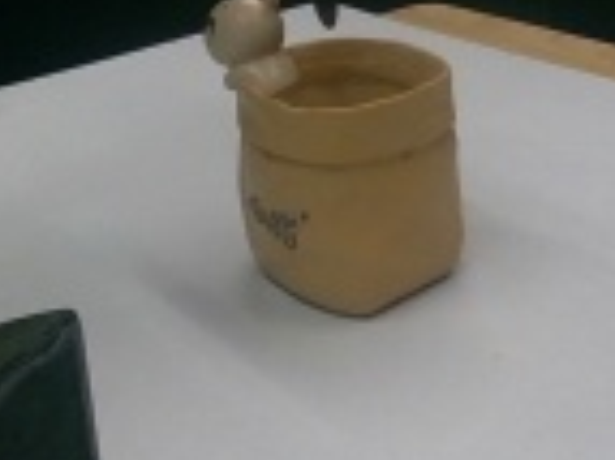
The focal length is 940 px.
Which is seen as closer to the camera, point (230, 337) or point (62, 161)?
point (230, 337)

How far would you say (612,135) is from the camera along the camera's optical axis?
1.455 ft

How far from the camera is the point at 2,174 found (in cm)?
48.6

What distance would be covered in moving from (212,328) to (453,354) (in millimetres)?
87

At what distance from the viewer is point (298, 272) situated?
33.0 cm

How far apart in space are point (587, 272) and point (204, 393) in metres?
0.144

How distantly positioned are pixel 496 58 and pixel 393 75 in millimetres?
236

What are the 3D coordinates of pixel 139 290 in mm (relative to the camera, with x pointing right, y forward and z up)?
(-61, 367, -23)

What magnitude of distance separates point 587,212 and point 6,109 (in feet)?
1.135

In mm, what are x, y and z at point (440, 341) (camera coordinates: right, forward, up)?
(45, 310, -37)

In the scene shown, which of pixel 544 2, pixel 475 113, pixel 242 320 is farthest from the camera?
pixel 544 2

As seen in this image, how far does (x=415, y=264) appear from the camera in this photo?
1.067ft

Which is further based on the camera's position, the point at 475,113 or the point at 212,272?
the point at 475,113

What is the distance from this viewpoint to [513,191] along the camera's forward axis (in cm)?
40.3

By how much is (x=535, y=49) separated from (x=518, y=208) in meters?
0.274

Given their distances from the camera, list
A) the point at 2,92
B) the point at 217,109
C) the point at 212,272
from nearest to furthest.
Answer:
1. the point at 212,272
2. the point at 217,109
3. the point at 2,92

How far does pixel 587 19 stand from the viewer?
1.609m

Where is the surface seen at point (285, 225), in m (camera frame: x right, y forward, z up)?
(-0.006, 0.323, 0.001)

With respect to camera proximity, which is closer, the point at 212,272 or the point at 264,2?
the point at 264,2

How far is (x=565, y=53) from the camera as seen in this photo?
2.004ft

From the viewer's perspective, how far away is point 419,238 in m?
0.321

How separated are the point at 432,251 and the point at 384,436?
0.263ft

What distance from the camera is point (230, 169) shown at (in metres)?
0.461
